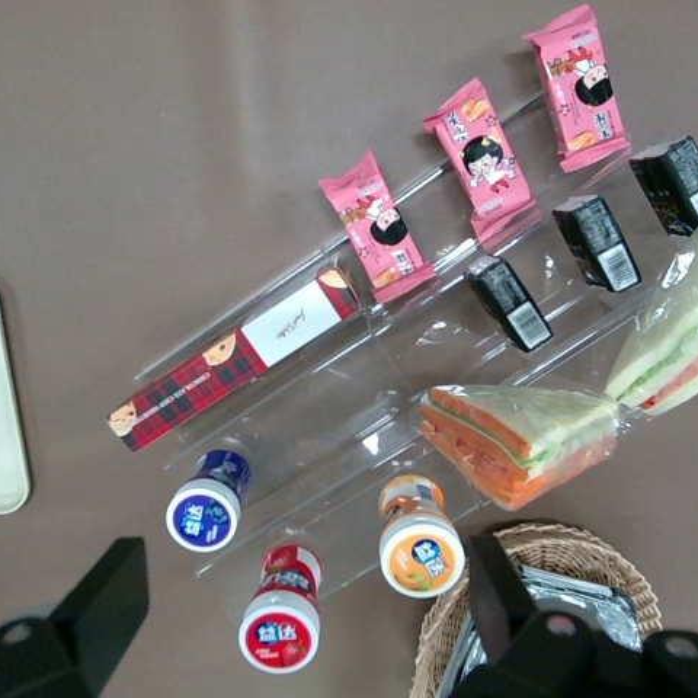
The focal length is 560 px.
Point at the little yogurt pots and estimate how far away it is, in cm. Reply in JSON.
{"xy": [313, 562], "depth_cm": 45.4}
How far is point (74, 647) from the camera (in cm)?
10.4
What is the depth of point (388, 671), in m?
0.66
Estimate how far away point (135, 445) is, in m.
0.49
